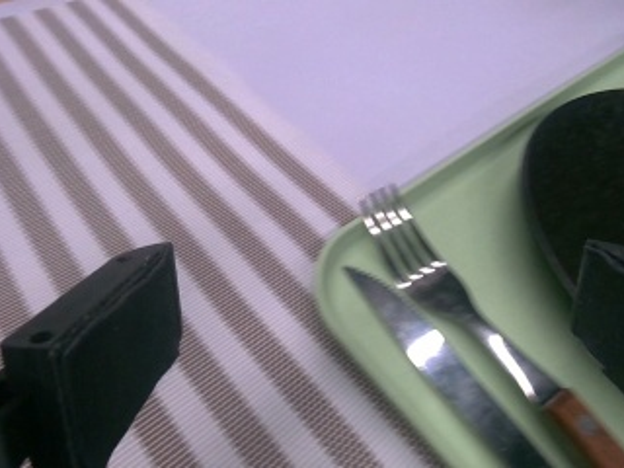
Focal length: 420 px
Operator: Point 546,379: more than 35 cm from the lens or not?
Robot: No
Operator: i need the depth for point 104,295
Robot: It's roughly 7.0 cm from the lens.
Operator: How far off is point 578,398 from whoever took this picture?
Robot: 13.6 cm.
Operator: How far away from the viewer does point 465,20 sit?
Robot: 33.1 cm or so.
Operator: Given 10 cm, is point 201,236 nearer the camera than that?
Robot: No
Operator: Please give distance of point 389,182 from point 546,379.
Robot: About 11.4 cm, straight-line.
